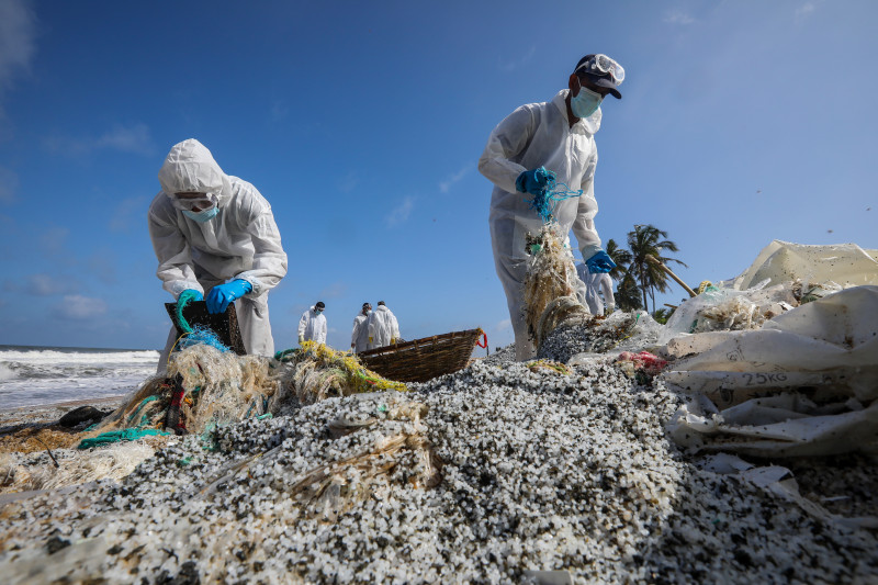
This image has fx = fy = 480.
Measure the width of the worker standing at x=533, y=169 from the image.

2.0 ft

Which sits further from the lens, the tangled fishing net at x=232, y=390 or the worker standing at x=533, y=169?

the worker standing

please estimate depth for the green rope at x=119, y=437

4.6 ft

